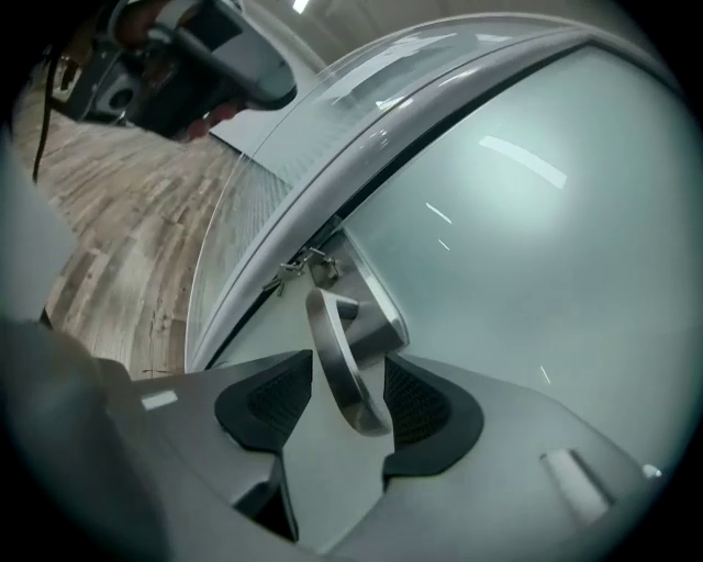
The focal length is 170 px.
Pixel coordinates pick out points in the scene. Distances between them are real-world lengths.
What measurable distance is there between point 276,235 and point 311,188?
0.227ft

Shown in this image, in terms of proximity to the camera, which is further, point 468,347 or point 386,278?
point 386,278

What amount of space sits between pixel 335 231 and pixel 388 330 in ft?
0.415

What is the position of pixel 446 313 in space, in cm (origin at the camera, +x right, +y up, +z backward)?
(6.4, -2.6, -10.3)

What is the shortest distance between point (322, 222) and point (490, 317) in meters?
0.178

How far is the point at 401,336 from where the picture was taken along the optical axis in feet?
0.375

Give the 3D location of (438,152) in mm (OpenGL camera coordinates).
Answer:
(91, 131, -140)

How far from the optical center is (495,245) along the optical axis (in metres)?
0.094

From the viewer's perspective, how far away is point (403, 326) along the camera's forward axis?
118 mm

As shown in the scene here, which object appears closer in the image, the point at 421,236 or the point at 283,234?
the point at 421,236

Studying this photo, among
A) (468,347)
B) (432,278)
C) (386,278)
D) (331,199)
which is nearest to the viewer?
(468,347)

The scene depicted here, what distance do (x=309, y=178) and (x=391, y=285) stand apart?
0.152m

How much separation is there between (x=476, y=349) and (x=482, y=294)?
36mm

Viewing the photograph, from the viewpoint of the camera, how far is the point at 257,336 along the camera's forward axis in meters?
0.227

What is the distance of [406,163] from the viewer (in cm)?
15.9

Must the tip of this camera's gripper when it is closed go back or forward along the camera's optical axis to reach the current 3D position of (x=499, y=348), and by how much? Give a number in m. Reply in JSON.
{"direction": "back", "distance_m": 0.029}

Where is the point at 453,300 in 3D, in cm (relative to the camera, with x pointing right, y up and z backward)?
(6.8, -1.7, -10.3)

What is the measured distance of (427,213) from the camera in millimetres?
132

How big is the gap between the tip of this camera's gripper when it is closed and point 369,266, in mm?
78

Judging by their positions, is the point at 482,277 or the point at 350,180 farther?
the point at 350,180

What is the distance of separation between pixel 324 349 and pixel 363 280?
7.3cm

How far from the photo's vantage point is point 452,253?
0.112m

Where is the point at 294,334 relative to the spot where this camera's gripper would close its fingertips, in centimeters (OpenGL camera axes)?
(-6.1, -1.6, -7.5)

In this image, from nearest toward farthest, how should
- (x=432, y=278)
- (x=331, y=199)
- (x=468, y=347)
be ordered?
(x=468, y=347) → (x=432, y=278) → (x=331, y=199)

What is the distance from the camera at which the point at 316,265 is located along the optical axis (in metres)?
0.177

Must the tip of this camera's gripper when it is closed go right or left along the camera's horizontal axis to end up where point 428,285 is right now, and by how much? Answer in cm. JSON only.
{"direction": "right", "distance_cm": 6.3}

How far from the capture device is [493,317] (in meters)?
0.085
